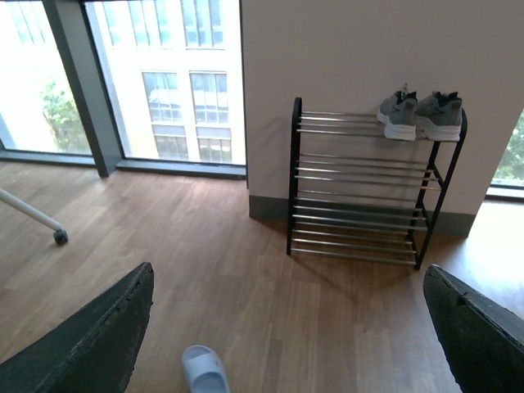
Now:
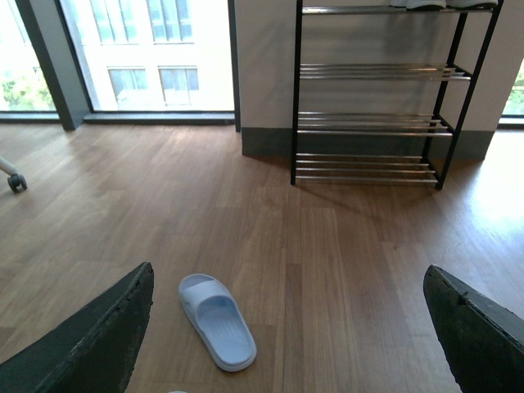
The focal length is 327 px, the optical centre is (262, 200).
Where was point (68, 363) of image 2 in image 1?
on the gripper
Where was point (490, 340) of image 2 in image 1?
on the gripper
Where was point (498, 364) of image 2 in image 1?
on the gripper
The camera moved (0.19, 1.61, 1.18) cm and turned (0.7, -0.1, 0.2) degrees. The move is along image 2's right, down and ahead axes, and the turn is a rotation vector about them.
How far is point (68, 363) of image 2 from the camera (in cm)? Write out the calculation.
Match in image 1: it moves with the camera, so can't triangulate
Depth by eye ≈ 6.1 cm
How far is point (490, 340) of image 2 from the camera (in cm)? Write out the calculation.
Match in image 1: it moves with the camera, so can't triangulate
Depth by eye ≈ 7.3 cm
